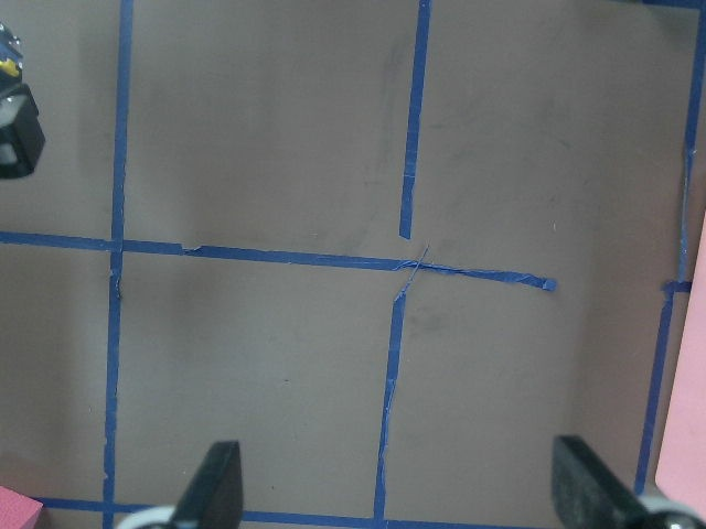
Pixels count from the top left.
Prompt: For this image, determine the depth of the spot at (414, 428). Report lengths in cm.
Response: The camera is 45.2 centimetres from the spot at (414, 428).

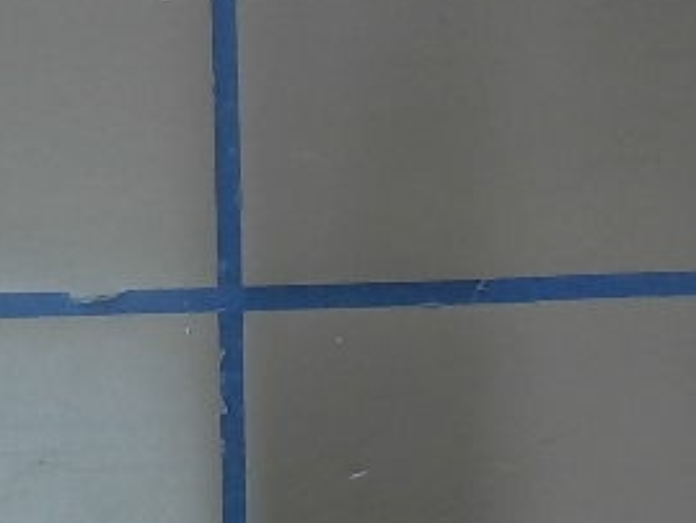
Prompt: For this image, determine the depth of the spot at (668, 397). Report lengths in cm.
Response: The camera is 50.4 centimetres from the spot at (668, 397).

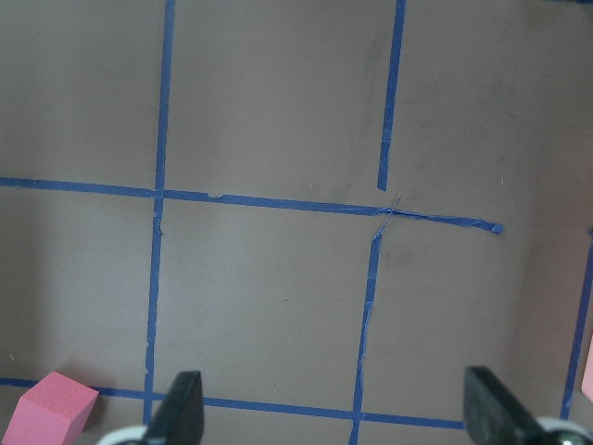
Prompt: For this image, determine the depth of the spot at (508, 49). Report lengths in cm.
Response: The camera is 44.3 centimetres from the spot at (508, 49).

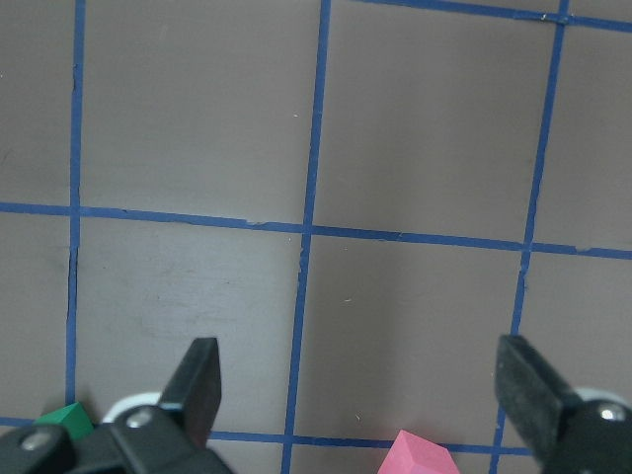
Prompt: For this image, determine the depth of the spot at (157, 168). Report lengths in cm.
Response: The camera is 47.3 centimetres from the spot at (157, 168).

